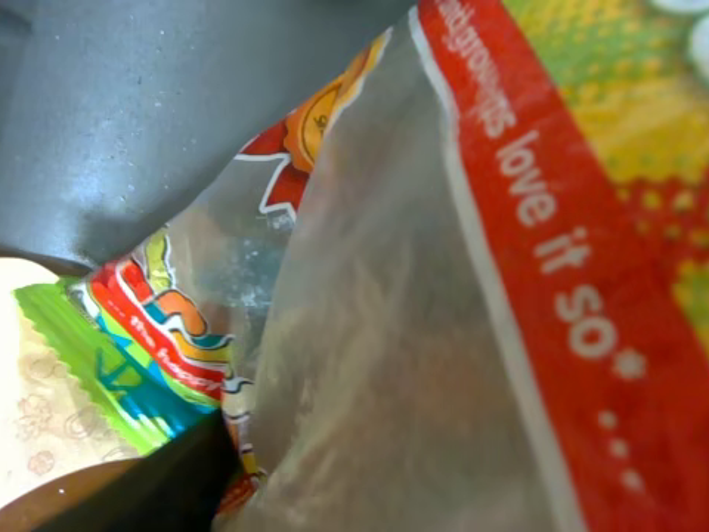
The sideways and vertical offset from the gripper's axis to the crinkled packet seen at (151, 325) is 50 mm left and 21 mm up.
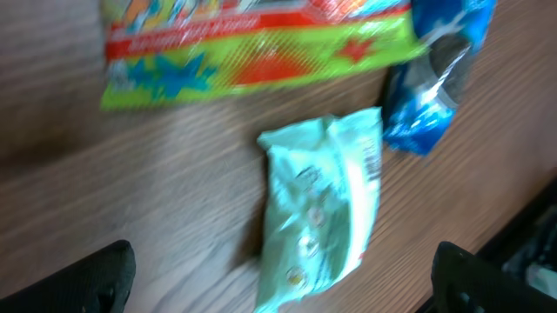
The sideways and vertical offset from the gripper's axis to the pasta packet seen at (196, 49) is 35 mm left and 61 mm up.
